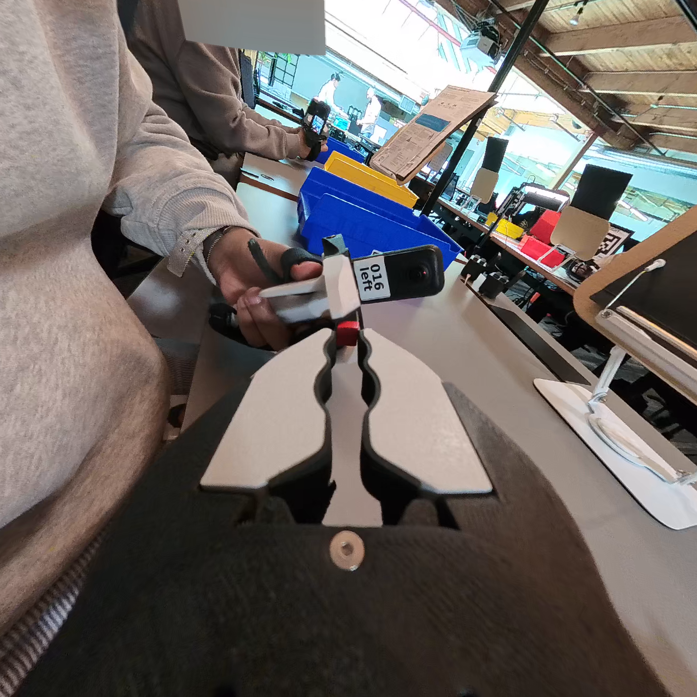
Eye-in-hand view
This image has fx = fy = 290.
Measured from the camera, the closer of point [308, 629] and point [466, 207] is point [308, 629].
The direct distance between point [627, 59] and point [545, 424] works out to 738.5 cm.
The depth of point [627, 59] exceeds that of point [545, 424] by 413.8 cm.
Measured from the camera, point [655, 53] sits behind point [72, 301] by 397.7 cm.
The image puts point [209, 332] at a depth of 27.2 cm.
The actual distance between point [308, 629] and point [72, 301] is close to 25.0 cm.
